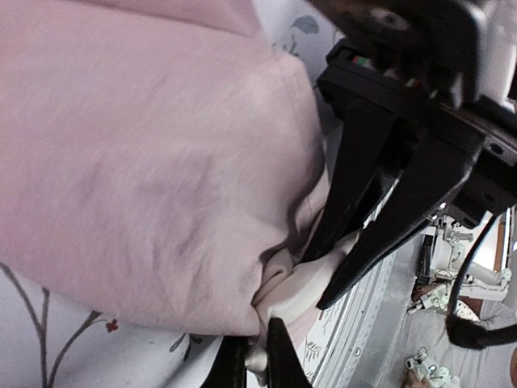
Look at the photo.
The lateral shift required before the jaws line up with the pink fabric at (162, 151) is 25 mm left.
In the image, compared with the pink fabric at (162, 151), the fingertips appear lower.
